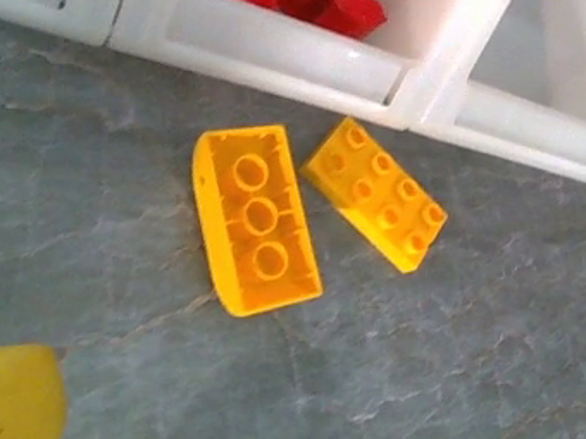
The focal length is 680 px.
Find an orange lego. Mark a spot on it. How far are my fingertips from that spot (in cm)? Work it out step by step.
Where the fingertips would meet: at (388, 378), depth: about 9.4 cm
Orange lego: at (350, 169), depth: about 28.0 cm
Forward = object depth - fingertip depth = 28.0 - 9.4 = 18.6 cm
Right of the fingertips: about -1.3 cm
Down from the fingertips: about -1.7 cm
Distance = sqrt(forward^2 + right^2 + down^2) = sqrt(18.6^2 + (-1.3)^2 + (-1.7)^2) = 18.7 cm
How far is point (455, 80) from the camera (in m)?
0.270
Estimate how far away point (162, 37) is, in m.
0.224
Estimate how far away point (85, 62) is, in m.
0.243
